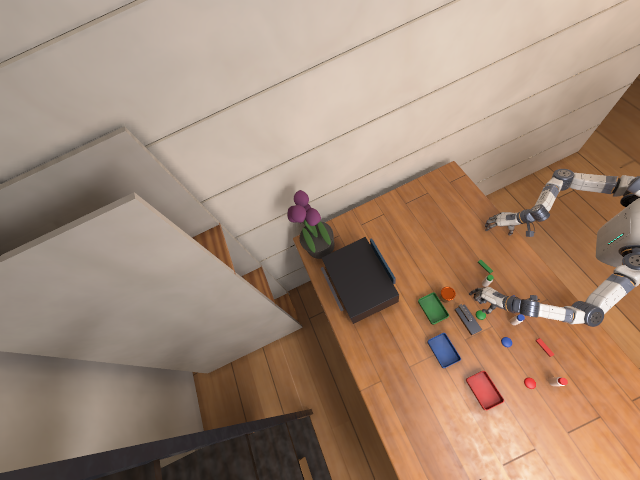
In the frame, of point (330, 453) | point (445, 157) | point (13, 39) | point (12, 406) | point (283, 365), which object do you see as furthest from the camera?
point (283, 365)

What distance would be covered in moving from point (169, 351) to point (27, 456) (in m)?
0.674

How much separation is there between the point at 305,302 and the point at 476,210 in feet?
4.797

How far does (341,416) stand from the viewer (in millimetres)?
2137

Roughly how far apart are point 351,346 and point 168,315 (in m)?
0.864

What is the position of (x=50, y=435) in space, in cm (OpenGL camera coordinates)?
(-111.4, -80.8, -128.3)

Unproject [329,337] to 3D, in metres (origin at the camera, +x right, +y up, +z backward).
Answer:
(0.073, -0.749, -2.384)

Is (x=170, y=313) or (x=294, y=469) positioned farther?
(x=294, y=469)

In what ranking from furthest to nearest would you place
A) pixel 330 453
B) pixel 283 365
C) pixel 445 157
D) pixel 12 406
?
pixel 283 365, pixel 330 453, pixel 445 157, pixel 12 406

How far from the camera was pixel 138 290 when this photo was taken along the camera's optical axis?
117.4 centimetres

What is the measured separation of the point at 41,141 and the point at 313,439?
2115 millimetres

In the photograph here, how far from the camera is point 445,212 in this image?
1692mm

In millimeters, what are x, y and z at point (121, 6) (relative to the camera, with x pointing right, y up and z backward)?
(-488, 574, -763)

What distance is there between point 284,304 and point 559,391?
69.55 inches

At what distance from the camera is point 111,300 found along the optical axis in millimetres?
1157

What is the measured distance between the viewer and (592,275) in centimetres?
221.6

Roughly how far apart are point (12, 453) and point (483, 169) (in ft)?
9.370

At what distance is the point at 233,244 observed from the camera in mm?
1685

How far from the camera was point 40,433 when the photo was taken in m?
1.252

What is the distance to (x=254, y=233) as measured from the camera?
175.3cm

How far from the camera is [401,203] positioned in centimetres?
176.9

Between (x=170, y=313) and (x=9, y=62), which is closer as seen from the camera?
(x=9, y=62)
